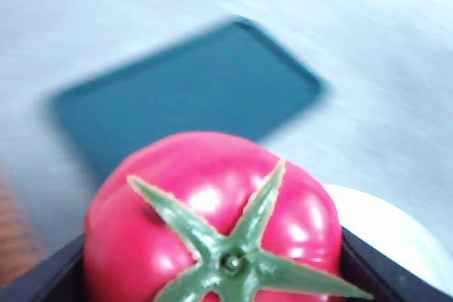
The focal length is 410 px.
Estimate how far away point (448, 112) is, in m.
0.477
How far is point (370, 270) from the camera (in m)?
0.094
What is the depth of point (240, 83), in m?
0.451
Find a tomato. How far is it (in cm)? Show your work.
Location: (213, 172)
Edges: (85, 244), (340, 244)
Size in the image = 340 − 85 = 255 px
Actual size ≈ 6.2 cm
Depth = focal length × actual size / size in the image = 410 × 6.2 / 255 = 10.0 cm
